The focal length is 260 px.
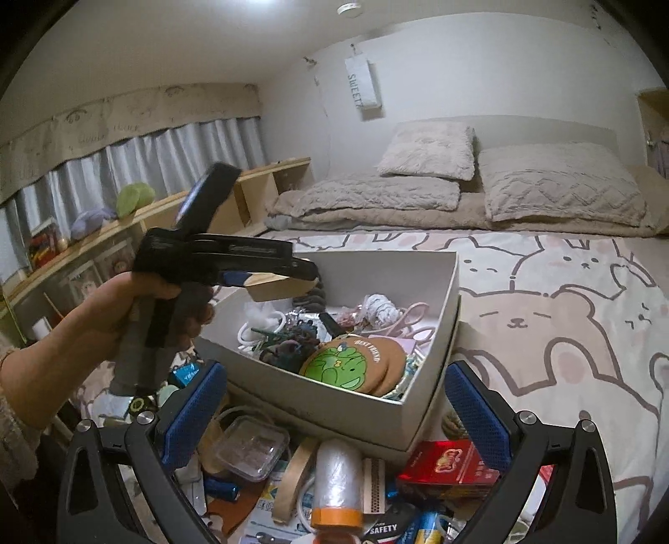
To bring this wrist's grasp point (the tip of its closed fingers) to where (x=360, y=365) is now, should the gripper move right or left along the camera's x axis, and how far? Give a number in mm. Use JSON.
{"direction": "right", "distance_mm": 22}

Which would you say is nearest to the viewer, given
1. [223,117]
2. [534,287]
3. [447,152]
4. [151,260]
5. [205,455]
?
[151,260]

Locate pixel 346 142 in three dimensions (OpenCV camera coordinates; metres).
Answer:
(0.051, -0.793, 1.245)

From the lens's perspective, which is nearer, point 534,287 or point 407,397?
point 407,397

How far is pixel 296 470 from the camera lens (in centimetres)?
18.8

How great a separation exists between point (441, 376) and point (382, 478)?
122mm

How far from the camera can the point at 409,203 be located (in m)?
0.84

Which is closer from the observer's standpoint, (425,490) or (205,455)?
(425,490)

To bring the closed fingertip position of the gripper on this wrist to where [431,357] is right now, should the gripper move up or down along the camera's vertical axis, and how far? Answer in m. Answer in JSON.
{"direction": "down", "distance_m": 0.020}

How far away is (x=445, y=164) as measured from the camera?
0.84 metres

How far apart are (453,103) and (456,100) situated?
2.5cm

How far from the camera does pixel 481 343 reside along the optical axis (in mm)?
326

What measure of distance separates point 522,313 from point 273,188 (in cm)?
119.7

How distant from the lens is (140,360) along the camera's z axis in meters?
0.15

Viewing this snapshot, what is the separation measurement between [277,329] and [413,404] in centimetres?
23.8

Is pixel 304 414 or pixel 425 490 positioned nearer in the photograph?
pixel 425 490

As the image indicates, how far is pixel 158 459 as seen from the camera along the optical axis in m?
0.05

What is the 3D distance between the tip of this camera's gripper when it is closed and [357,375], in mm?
122

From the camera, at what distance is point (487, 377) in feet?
0.89

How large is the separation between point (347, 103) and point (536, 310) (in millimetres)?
1306

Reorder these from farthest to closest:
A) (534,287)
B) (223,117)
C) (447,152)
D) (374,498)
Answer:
(223,117) > (447,152) > (534,287) > (374,498)

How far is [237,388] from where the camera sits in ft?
0.96

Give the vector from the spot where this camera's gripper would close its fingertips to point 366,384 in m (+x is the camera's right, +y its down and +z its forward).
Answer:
(0.025, 0.052, 0.098)

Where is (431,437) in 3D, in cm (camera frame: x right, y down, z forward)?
(9.7, 15.3, 22.0)

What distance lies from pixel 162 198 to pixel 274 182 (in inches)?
22.67

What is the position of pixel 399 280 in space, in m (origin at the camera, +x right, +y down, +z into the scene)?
(0.099, -0.012, 0.403)

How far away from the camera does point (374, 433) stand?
181 mm
